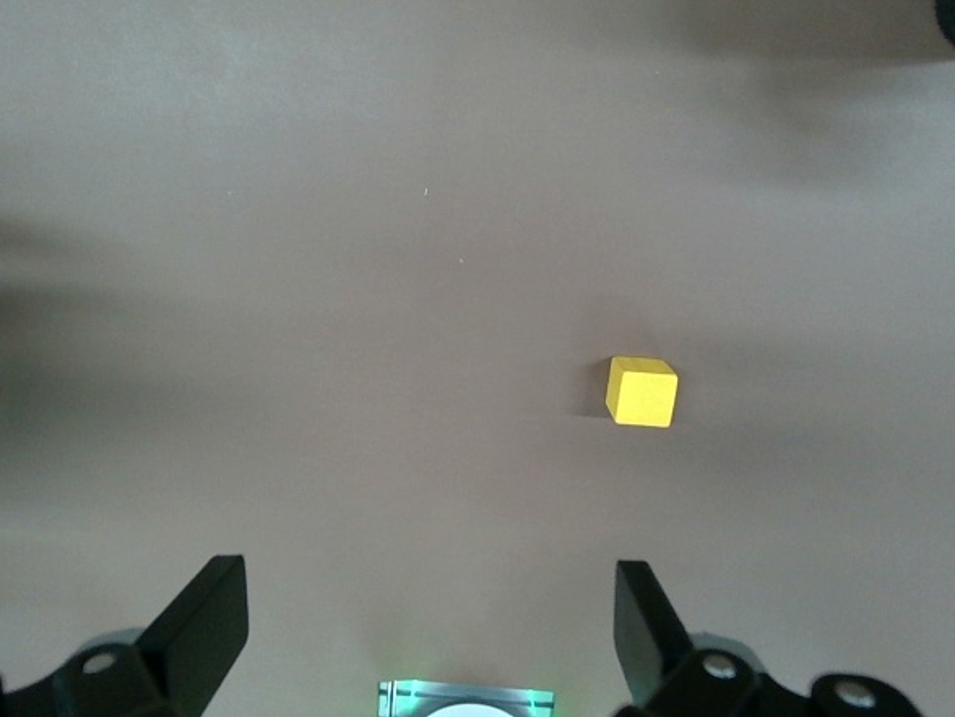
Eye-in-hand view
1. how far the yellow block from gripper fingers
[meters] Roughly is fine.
0.42 m
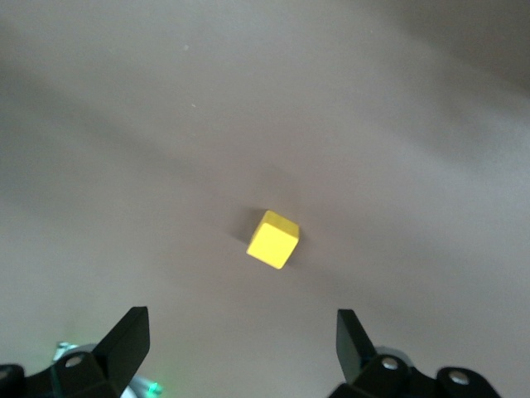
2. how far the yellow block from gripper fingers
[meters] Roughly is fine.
0.24 m
